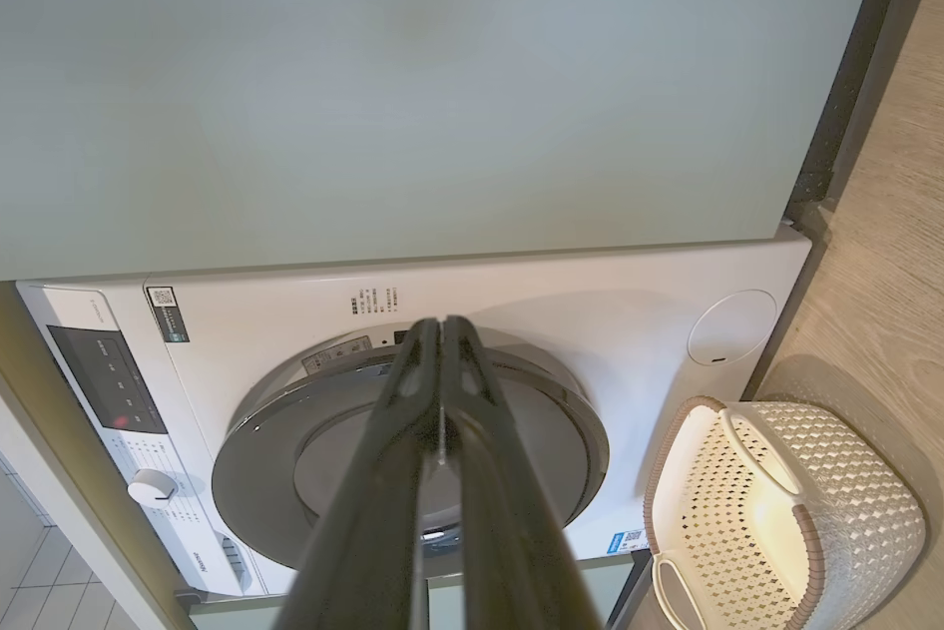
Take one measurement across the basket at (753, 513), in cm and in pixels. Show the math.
Real size: about 31.7 cm
Opposite edges: (644, 513), (921, 513)
Size in the image = 921 - 644 = 277 px
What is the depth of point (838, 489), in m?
0.414
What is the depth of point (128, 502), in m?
0.632
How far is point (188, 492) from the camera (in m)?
0.608
